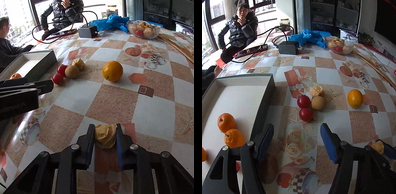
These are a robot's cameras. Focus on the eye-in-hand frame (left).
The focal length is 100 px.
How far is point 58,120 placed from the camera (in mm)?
147

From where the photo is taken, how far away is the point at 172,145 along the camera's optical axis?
0.097 m

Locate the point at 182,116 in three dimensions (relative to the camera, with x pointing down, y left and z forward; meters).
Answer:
(0.028, -0.128, 0.116)

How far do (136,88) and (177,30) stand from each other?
1.614 m

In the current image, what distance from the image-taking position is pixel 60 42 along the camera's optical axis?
0.368 meters

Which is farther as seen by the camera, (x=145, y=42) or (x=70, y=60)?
(x=145, y=42)

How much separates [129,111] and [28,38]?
13.112 feet

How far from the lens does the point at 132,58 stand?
8.56 inches

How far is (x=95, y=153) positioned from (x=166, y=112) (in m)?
0.114

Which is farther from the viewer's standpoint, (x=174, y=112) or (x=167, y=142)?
(x=174, y=112)

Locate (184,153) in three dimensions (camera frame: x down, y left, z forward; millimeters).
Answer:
(73, -111, 85)

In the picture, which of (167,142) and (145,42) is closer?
(167,142)

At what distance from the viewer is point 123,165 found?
0.058 meters

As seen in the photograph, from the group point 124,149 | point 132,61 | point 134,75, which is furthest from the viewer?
point 132,61

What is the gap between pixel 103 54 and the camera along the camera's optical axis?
24.2cm

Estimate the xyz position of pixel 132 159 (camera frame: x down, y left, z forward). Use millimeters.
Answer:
(44, -24, 61)

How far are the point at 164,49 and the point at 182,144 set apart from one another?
0.862ft

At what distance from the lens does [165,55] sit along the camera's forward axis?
0.712 feet

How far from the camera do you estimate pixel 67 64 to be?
0.780 feet

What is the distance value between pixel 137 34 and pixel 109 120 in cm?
30.7

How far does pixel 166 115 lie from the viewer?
124mm

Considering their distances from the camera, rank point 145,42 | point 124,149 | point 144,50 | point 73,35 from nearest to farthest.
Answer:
point 124,149
point 144,50
point 145,42
point 73,35
